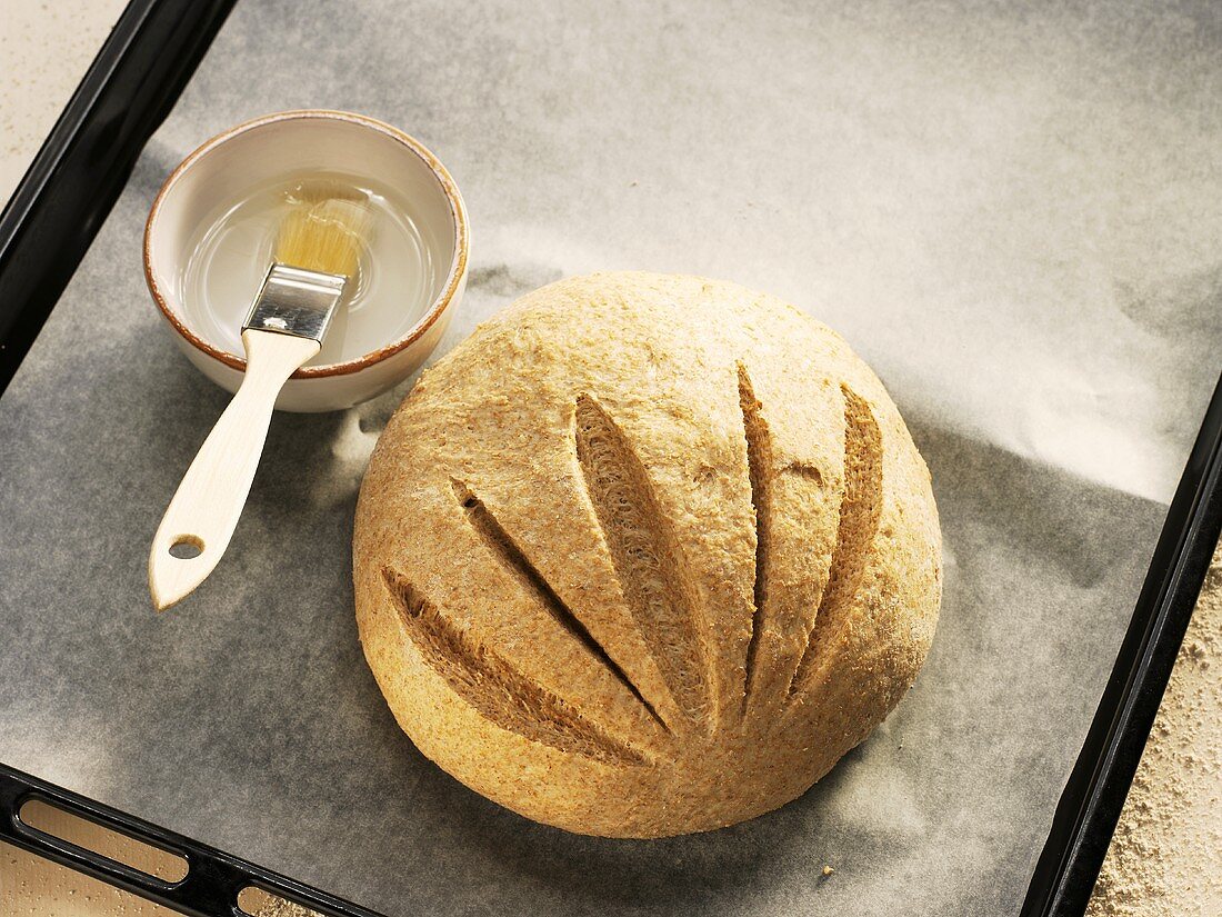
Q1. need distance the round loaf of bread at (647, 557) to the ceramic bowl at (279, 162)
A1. 224 millimeters

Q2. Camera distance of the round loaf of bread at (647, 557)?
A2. 607 millimeters

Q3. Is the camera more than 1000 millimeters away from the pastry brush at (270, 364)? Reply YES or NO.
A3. NO

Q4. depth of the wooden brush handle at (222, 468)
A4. 610 millimeters

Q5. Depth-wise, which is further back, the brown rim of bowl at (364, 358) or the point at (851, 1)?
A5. The point at (851, 1)

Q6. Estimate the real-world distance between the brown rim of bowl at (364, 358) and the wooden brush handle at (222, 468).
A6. 68 millimeters

